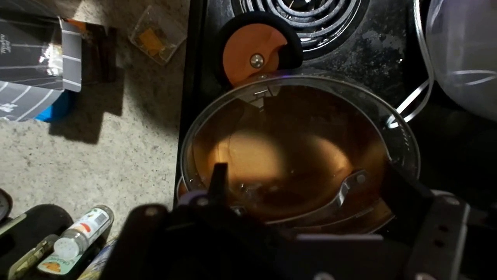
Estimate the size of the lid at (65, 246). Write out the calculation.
True size ≈ 3.8 cm
Opposite edges: (58, 239), (75, 257)
Size in pixels = √((75 − 58)² + (257 − 239)²) = 25 px
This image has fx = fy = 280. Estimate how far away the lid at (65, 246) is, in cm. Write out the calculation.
Depth = focal length × true size / size in pixels = 280 × 3.8 / 25 = 42.6 cm
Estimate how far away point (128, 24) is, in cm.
44.2
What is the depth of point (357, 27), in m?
0.39
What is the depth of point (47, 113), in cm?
47.5
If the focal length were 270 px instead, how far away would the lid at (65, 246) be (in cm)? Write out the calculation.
Depth = focal length × true size / size in pixels = 270 × 3.8 / 25 = 41.0 cm
